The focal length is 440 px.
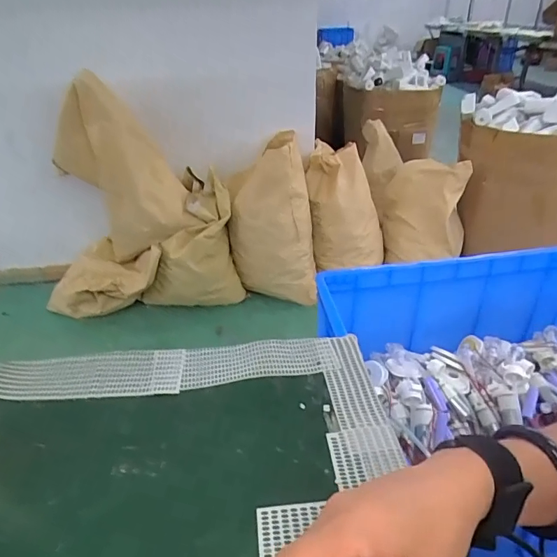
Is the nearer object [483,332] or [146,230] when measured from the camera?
[483,332]

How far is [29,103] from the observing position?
68.23 inches

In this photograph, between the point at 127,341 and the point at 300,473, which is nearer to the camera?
the point at 300,473

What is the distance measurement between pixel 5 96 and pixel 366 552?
2042 millimetres

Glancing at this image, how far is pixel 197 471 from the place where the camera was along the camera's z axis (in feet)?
1.270

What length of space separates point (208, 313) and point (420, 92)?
1.515 metres

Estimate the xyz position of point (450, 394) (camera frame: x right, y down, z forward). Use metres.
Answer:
(0.248, 0.167, 0.634)

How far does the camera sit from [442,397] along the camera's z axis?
0.627 meters

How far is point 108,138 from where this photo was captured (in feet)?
5.188

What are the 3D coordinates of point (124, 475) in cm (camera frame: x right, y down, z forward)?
(-13.4, 17.1, 38.3)

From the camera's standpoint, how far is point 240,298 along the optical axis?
6.148 ft

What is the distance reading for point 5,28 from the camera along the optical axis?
4.943ft

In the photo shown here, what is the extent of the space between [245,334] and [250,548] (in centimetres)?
137.8

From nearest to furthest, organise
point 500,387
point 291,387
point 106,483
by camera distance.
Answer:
point 106,483
point 291,387
point 500,387

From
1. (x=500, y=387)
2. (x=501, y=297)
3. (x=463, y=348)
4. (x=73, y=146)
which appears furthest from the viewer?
(x=73, y=146)

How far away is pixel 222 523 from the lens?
1.143 feet

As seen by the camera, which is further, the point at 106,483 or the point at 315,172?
the point at 315,172

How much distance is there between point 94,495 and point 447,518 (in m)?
0.280

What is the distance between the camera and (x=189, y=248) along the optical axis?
64.91 inches

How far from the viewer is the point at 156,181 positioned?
164.1cm

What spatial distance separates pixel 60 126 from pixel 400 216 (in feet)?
4.302

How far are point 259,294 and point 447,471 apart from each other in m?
1.624

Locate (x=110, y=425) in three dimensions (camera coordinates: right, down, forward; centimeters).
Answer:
(-16.3, 14.3, 42.8)
